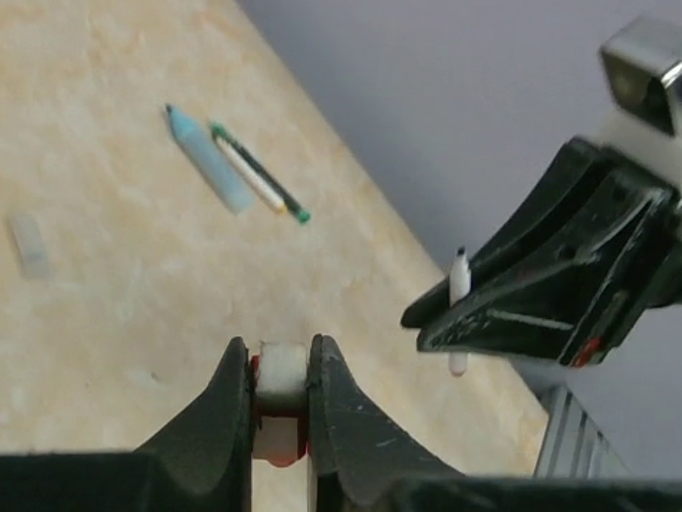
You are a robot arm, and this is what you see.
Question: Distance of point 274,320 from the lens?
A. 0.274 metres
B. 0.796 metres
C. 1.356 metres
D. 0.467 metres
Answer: D

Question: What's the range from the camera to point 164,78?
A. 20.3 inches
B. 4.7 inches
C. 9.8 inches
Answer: A

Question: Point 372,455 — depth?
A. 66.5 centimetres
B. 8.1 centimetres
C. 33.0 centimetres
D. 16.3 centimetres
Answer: B

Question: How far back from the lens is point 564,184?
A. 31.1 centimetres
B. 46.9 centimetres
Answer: A

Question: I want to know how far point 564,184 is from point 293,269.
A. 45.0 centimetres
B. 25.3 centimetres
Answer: B

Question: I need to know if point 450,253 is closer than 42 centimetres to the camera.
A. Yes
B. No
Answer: B

